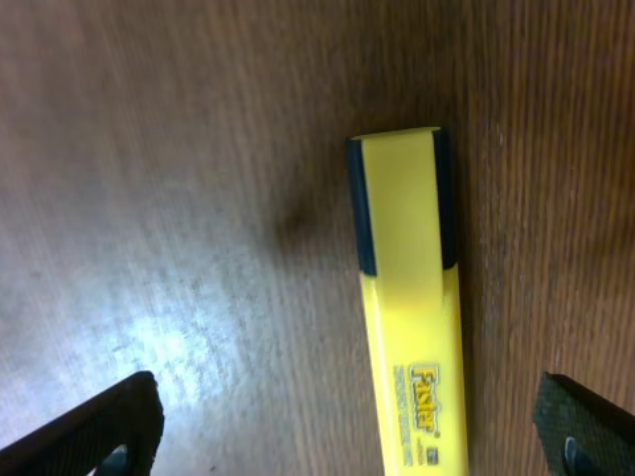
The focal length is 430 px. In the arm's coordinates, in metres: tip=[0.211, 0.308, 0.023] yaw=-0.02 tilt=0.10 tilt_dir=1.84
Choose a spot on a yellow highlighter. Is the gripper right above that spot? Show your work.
Yellow highlighter: at (412, 317)
Where the gripper would land: (355, 315)
Gap right in the image ≈ 0.015 m
Gap up in the image ≈ 0.009 m
Image right, in the arm's axes = (cos(yaw), sin(yaw)) = (cos(-0.02), sin(-0.02)) = (1.000, -0.020)
Image up, in the arm's axes = (-sin(yaw), cos(yaw)) = (0.020, 1.000)
Move = gap right × image right + gap up × image up = 0.015 × (1.000, -0.020) + 0.009 × (0.020, 1.000) = (0.015, 0.009) m
Target = tip + move = (0.211, 0.308) + (0.015, 0.009) = (0.226, 0.317) m
Length of the move = √(0.015² + 0.009²) = 0.017 m
Lined up (within 0.02 m)? 0.017 < 0.02, so yes
